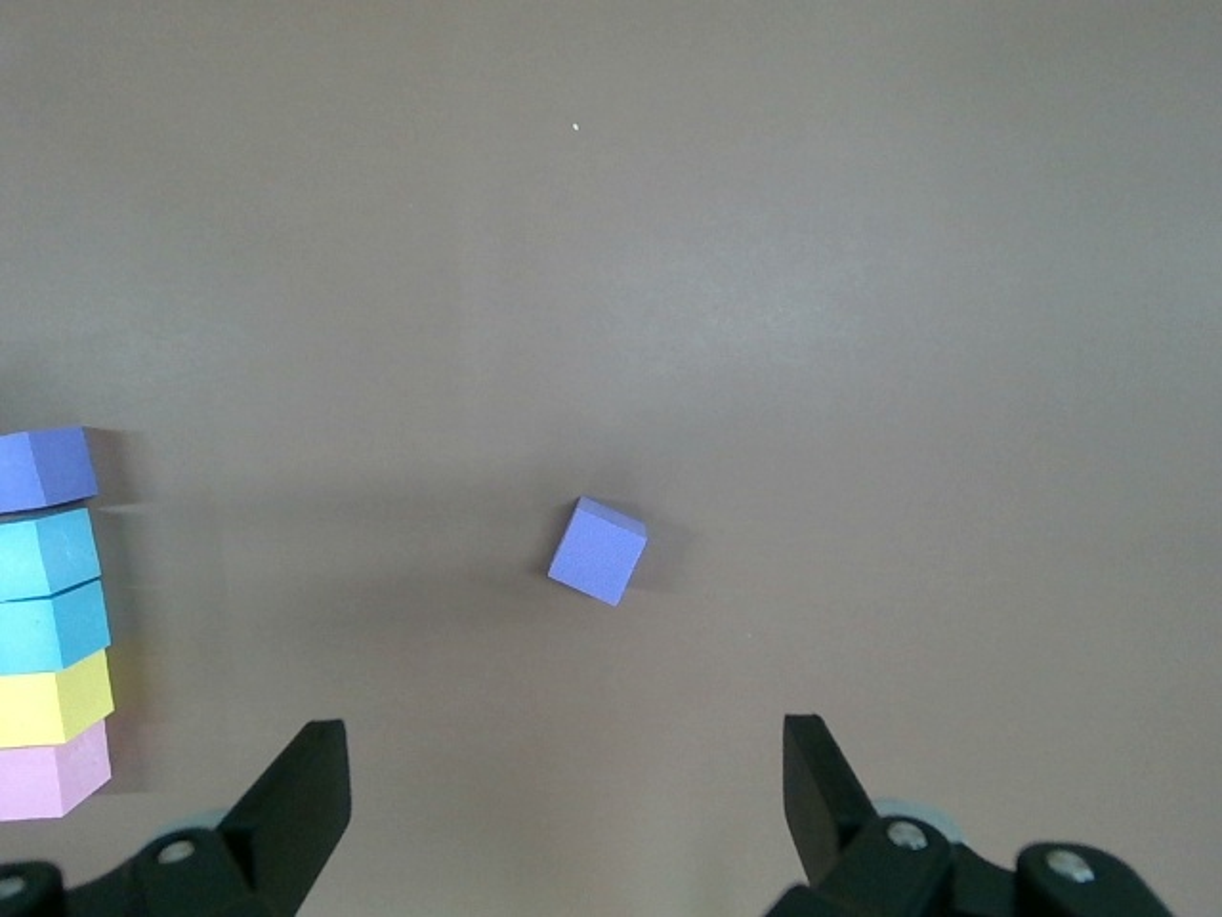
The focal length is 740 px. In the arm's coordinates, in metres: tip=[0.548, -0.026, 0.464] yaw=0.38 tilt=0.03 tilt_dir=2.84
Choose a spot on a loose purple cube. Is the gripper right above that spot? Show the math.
Loose purple cube: pixel (596, 553)
Spot straight below the gripper: (611, 478)
Gap right in the image ≈ -0.011 m
Gap up in the image ≈ -0.052 m
Image right, in the arm's axes = (cos(yaw), sin(yaw)) = (cos(0.38), sin(0.38)) = (0.929, 0.371)
Image up, in the arm's axes = (-sin(yaw), cos(yaw)) = (-0.371, 0.929)
Move = gap right × image right + gap up × image up = -0.011 × (0.929, 0.371) + (-0.052) × (-0.371, 0.929) = (0.009, -0.052) m
New position = tip + move = (0.548, -0.026) + (0.009, -0.052) = (0.557, -0.078) m
Distance to move = √(0.009² + (-0.052)²) = 0.053 m
Lined up (within 0.02 m)? 0.053 ≥ 0.02, so no
